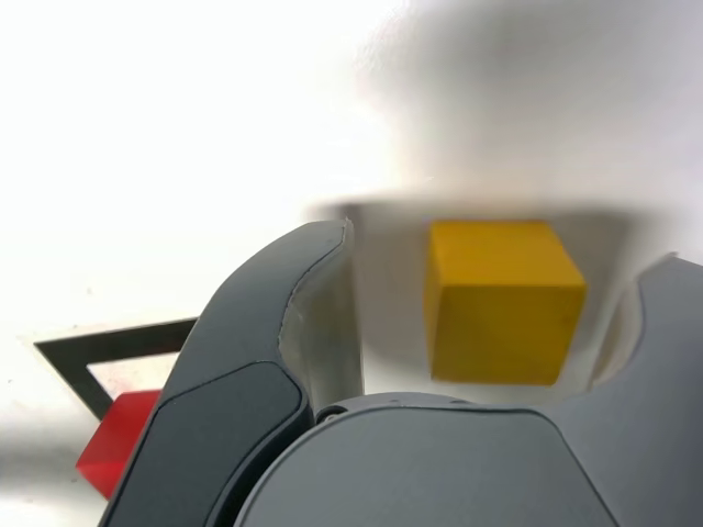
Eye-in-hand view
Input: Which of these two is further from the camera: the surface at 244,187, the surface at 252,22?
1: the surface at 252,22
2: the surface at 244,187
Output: 2
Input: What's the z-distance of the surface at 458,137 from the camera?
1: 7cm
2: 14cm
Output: 2
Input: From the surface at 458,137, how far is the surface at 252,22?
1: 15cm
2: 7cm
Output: 2
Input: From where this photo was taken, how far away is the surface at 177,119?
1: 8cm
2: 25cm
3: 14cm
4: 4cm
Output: 3
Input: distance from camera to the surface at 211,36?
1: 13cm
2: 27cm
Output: 1
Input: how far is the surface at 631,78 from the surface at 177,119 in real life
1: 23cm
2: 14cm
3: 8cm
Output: 2
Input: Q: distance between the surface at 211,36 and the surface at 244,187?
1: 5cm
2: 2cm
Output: 1
